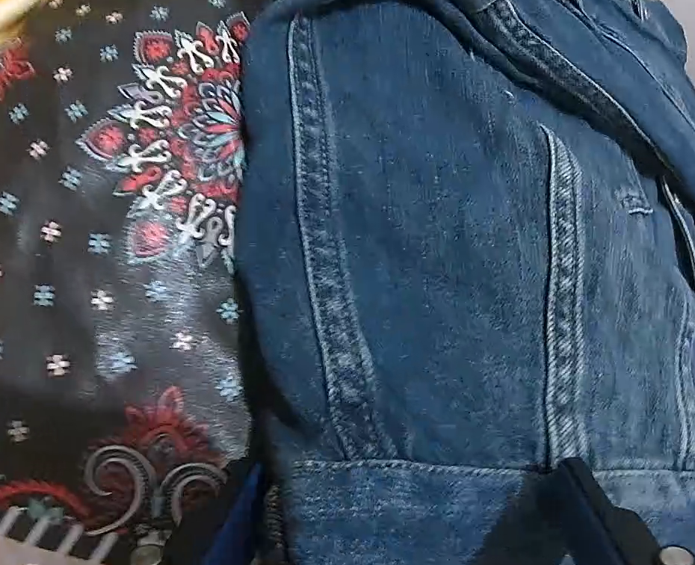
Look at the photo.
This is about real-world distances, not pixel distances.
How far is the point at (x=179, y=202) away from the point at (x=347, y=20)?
Roughly 9 cm
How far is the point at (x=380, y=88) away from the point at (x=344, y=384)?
Roughly 10 cm
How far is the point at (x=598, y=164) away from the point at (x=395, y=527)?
Roughly 18 cm
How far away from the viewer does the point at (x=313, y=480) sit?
Roughly 10 cm
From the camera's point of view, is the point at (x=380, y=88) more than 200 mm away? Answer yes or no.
No
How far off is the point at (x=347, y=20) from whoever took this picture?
Roughly 15 cm
